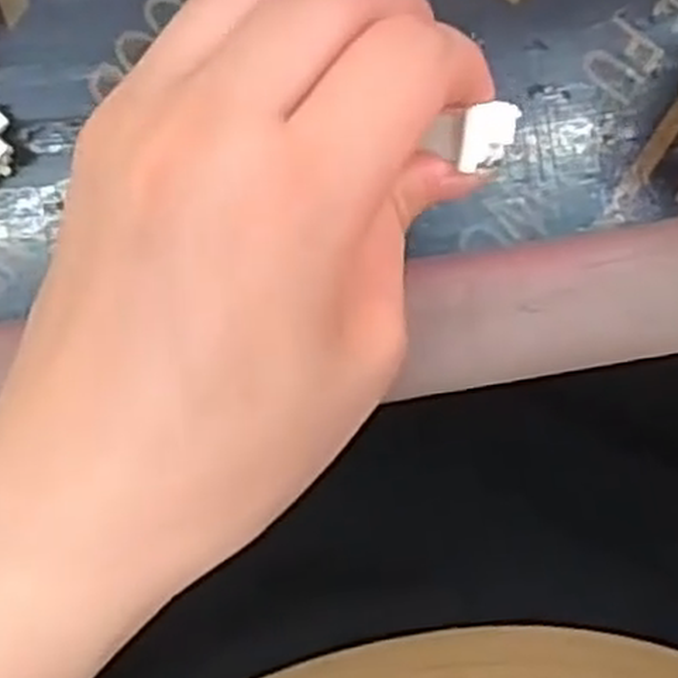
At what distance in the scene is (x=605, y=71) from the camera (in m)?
0.246

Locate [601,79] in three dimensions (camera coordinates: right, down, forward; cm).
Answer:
(6.8, -6.7, 24.7)

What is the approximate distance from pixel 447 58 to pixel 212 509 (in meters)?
0.089

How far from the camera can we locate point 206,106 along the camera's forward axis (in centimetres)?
15.8

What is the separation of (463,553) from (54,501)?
173 millimetres

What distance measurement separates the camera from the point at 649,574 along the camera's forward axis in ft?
1.114

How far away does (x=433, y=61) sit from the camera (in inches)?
6.52

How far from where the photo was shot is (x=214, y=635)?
33.6 centimetres

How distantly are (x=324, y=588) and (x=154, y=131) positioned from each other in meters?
0.205

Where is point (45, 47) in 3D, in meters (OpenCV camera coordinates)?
(-0.074, -0.073, 0.237)

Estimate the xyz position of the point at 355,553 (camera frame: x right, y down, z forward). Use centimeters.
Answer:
(0.6, 6.6, 33.2)

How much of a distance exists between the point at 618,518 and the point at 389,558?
0.082 meters

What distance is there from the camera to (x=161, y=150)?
158mm

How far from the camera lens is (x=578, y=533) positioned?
0.343 m

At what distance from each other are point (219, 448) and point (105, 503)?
25 millimetres

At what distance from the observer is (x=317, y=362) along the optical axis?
0.569 ft

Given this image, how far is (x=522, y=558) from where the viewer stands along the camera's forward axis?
33.3 cm

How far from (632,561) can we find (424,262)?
0.505 feet
